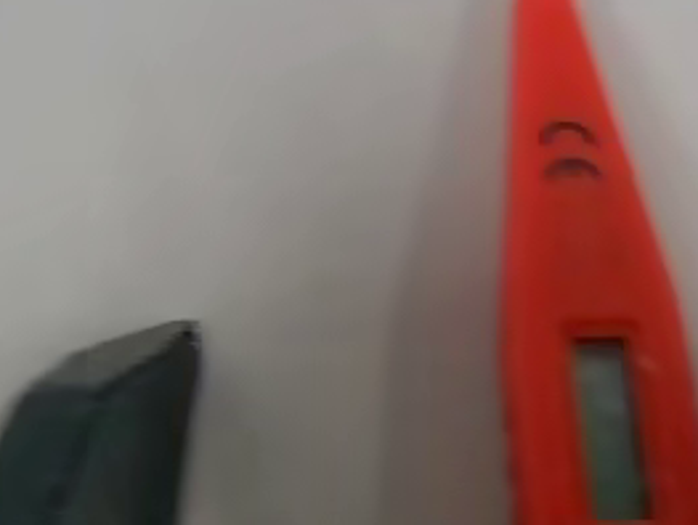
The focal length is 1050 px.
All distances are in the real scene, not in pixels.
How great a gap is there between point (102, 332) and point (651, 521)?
53 mm

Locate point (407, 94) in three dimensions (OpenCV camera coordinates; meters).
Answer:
(0.006, -0.018, 0.112)

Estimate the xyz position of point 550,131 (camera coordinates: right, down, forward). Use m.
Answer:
(0.020, -0.013, 0.103)

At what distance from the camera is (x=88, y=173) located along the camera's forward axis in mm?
110

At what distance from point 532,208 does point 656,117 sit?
0.071 ft

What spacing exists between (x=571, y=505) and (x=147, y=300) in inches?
1.78

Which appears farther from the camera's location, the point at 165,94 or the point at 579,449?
the point at 165,94

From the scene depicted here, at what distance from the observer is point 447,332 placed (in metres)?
0.099

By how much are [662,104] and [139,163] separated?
0.181 feet

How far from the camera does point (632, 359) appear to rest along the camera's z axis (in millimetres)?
88

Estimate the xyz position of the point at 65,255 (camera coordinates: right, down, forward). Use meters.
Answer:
(-0.028, -0.001, 0.105)

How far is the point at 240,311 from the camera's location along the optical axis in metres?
0.101

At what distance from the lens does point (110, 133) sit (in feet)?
0.367

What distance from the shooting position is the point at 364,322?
10.0 centimetres

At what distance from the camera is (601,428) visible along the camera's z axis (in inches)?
3.38

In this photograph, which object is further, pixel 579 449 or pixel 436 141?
pixel 436 141

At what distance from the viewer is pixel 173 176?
0.356ft

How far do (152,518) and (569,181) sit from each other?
48 mm

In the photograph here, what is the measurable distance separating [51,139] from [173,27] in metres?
0.018

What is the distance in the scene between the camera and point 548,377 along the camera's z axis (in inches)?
3.48
